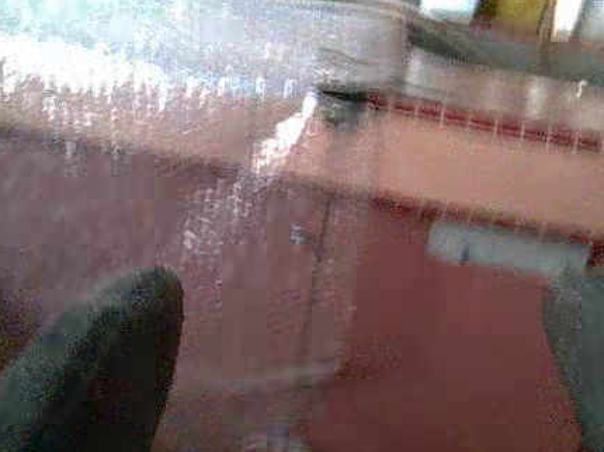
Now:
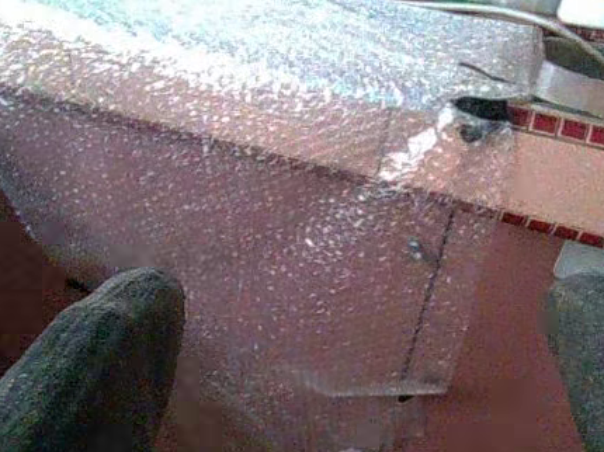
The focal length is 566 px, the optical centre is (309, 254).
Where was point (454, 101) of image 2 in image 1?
[317, 85]
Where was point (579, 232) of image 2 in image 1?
[444, 208]
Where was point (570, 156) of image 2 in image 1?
[429, 135]
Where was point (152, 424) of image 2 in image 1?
on the gripper
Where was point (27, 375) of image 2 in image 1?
on the gripper
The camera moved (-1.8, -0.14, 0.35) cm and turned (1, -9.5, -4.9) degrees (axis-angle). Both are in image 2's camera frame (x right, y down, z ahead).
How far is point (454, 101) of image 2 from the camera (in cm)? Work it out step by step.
Match in image 1: (317, 85)
Lens distortion: small
Without the rotation = (317, 85) rotated by (-1, 9.5, 4.9) degrees = (426, 98)
Shift in x = 426 - 454 = -28 px
Pixels from centre = 426 - 309 = 117 px
Depth = (focal length × move right - pixels from centre × move ahead) / shift = (566 × (-1.8) - 117 × 0.35) / (-28) = (-1018.8 - 40.95) / (-28) = -1059.75 / (-28) = 37.8 cm
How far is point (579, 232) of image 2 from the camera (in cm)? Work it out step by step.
Match in image 1: (444, 208)
Lens distortion: small
Without the rotation = (444, 208) rotated by (-1, 9.5, 4.9) degrees = (551, 232)
Shift in x = 551 - 579 = -28 px
Pixels from centre = 551 - 309 = 242 px
Depth = (focal length × move right - pixels from centre × move ahead) / shift = (566 × (-1.8) - 242 × 0.35) / (-28) = (-1018.8 - 84.7) / (-28) = -1103.5 / (-28) = 39.4 cm
